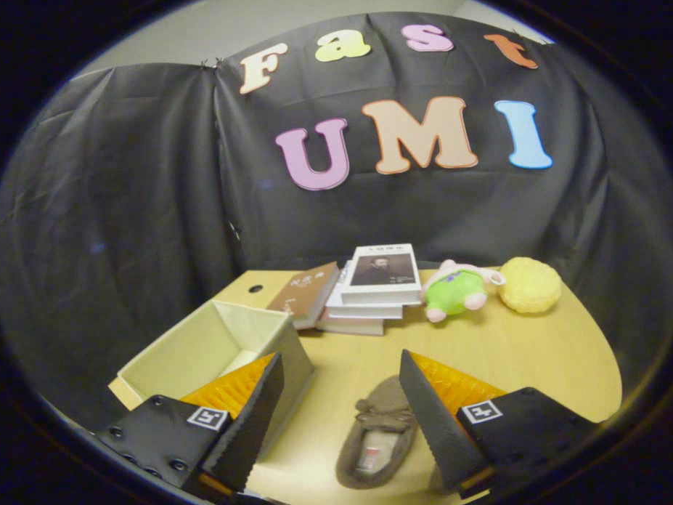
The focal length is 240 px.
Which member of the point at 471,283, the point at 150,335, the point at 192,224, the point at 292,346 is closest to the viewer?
the point at 292,346

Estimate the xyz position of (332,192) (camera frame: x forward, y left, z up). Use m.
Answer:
(0.908, 0.018, 0.272)

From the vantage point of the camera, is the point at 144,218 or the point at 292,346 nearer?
the point at 292,346

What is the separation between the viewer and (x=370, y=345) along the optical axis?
0.446 metres

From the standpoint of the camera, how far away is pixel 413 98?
63.6 centimetres

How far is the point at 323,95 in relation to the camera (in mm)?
741

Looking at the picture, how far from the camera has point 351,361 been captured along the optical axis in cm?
41.4

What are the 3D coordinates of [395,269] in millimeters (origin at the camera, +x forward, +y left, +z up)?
(535, -135, -45)

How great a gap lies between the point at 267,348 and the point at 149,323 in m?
0.754

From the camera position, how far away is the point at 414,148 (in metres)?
0.723

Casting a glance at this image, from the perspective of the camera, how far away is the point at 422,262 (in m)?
0.844

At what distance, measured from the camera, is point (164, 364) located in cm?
29.5

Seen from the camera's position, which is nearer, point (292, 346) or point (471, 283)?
point (292, 346)

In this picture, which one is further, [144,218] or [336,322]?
[144,218]

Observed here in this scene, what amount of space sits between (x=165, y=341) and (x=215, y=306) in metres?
0.135

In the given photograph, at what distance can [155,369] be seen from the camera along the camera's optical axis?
10.81 inches

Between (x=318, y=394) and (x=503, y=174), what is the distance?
89.3 cm

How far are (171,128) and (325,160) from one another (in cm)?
72.6

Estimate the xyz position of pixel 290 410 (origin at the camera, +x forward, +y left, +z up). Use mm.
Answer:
(310, 81, -303)

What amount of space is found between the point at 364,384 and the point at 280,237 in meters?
0.850

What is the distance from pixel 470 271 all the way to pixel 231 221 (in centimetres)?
101.6

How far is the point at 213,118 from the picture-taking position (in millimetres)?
871

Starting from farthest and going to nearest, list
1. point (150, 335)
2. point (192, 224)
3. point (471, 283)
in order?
point (192, 224) > point (150, 335) > point (471, 283)
